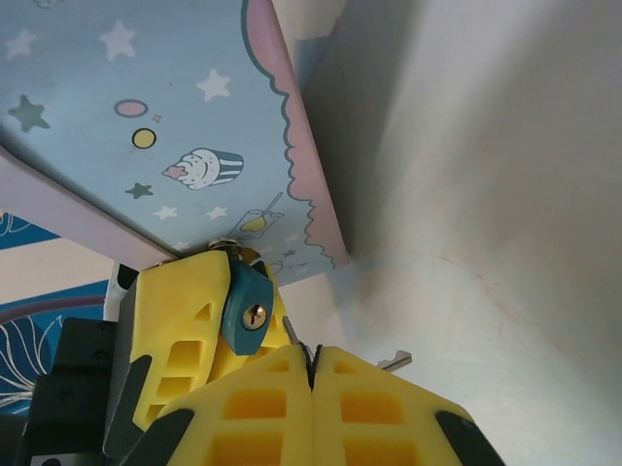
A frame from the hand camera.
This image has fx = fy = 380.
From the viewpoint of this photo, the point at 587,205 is 73 mm away.
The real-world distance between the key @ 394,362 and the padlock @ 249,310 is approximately 95 mm.
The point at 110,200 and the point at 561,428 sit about 127 mm from each other.
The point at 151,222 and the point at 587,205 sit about 110 mm from each other.
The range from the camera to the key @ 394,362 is 185 mm.
